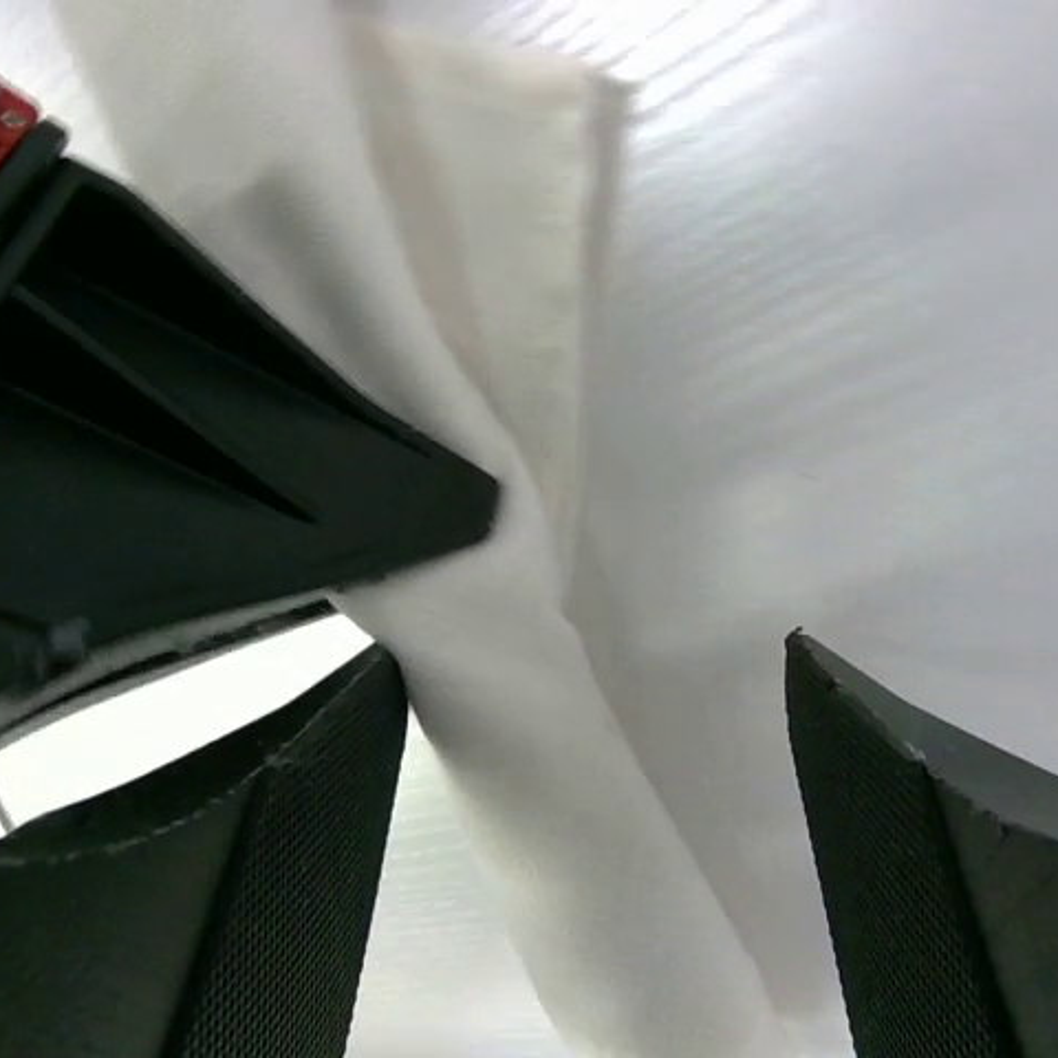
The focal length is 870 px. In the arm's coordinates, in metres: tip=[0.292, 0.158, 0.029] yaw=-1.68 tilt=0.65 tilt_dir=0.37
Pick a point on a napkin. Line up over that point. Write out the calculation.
Napkin: at (523, 662)
Going straight down, the gripper lands at: (635, 602)
Offset right in the image ≈ -0.018 m
Offset up in the image ≈ -0.009 m
Image right, in the arm's axes = (cos(yaw), sin(yaw)) = (cos(-1.68), sin(-1.68)) = (-0.109, -0.994)
Image up, in the arm's axes = (-sin(yaw), cos(yaw)) = (0.994, -0.109)
Move = offset right * image right + offset up * image up = -0.018 * (-0.109, -0.994) + (-0.009) * (0.994, -0.109) = (-0.007, 0.019) m
Target = tip + move = (0.292, 0.158) + (-0.007, 0.019) = (0.285, 0.177) m
Length of the move = sqrt((-0.007)^2 + 0.019^2) = 0.02025 m
Lined up before moving (within 0.02 m)? 0.02025 >= 0.02, so no
